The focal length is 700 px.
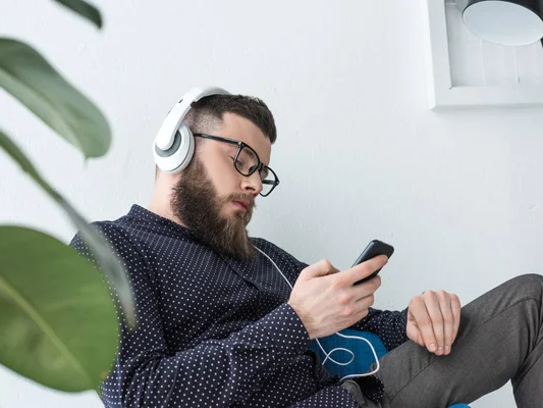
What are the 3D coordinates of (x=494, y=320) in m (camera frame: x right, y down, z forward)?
(0.40, 0.21, 1.24)

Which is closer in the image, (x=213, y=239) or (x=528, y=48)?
(x=213, y=239)

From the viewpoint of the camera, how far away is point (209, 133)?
139 cm

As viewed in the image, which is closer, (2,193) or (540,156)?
(2,193)

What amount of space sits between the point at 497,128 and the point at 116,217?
101cm

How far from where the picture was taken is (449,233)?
1.76 meters

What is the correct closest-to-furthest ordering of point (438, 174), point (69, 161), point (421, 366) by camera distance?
point (421, 366), point (69, 161), point (438, 174)

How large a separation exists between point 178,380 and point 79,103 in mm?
771

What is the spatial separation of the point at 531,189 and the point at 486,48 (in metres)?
0.39

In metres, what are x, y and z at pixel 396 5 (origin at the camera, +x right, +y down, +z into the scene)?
(0.32, -0.51, 1.81)

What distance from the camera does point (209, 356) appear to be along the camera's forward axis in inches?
39.9

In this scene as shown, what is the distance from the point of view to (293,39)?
1705 millimetres

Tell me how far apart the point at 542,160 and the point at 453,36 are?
0.41m

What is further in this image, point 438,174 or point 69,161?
point 438,174

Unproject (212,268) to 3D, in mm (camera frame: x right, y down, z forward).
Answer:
(-108, 119, 1274)

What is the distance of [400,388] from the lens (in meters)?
1.23

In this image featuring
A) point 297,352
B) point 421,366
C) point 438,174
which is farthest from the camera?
point 438,174

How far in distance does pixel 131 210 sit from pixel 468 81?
97cm

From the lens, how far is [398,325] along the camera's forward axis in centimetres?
138

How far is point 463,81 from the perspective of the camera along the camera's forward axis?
1807 mm

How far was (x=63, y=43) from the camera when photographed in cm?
153

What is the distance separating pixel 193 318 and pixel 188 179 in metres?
0.32

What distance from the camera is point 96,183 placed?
4.93 feet
